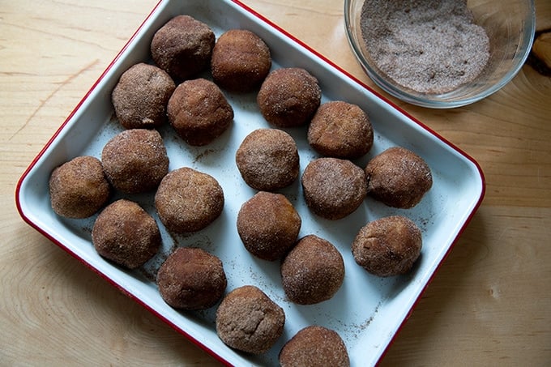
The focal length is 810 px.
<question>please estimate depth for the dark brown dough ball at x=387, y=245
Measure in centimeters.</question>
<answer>49 cm</answer>
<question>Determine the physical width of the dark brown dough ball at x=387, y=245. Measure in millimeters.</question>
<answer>42 mm</answer>
